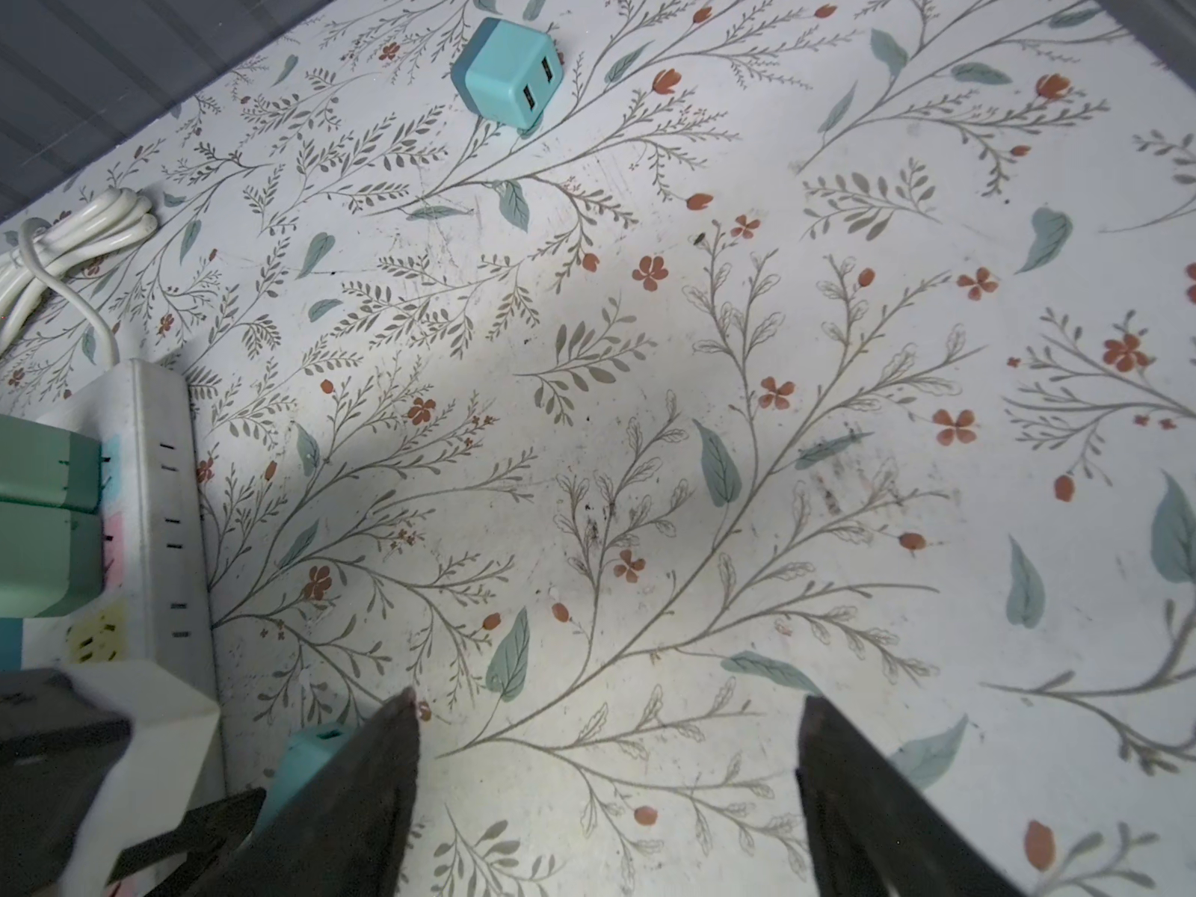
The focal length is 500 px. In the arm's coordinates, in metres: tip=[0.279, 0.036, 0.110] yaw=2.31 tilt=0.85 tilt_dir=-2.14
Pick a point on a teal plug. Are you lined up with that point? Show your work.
Teal plug: at (507, 72)
Where the gripper would land if it went straight down: (680, 676)
Error right in the picture ≈ -0.069 m
Error up in the picture ≈ 0.269 m
Picture right, in the arm's axes = (cos(yaw), sin(yaw)) = (cos(2.31), sin(2.31)) = (-0.674, 0.739)
Picture up, in the arm's axes = (-sin(yaw), cos(yaw)) = (-0.739, -0.674)
Move = error right × picture right + error up × picture up = -0.069 × (-0.674, 0.739) + 0.269 × (-0.739, -0.674) = (-0.152, -0.232) m
New position = tip + move = (0.279, 0.036) + (-0.152, -0.232) = (0.127, -0.196) m
Length of the move = √((-0.152)² + (-0.232)²) = 0.277 m
Lined up (within 0.02 m)? 0.277 ≥ 0.02, so no
